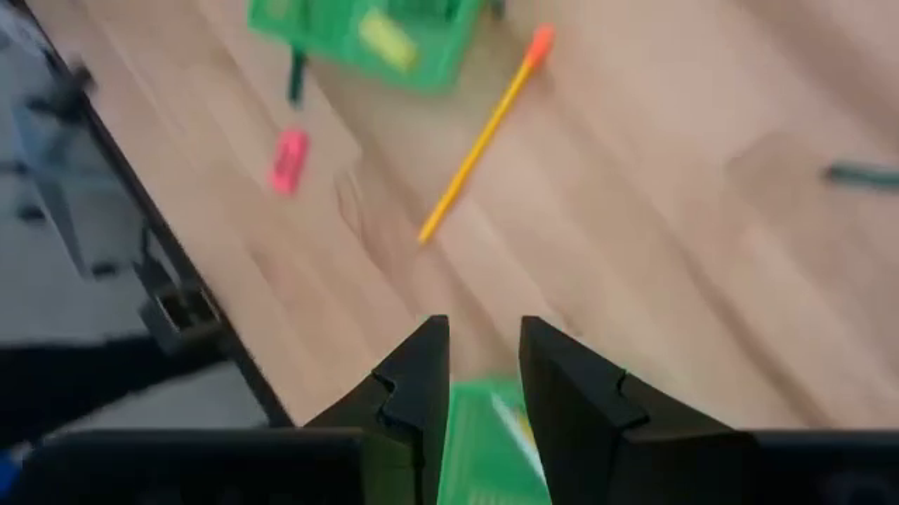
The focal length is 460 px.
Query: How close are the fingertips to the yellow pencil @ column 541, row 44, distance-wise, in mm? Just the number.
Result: 258
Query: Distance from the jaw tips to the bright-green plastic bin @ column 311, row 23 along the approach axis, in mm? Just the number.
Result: 298
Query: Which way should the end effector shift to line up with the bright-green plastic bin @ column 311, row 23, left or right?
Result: left
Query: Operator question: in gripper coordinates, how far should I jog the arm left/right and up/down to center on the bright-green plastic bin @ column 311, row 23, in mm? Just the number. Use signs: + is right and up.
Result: -115, 101
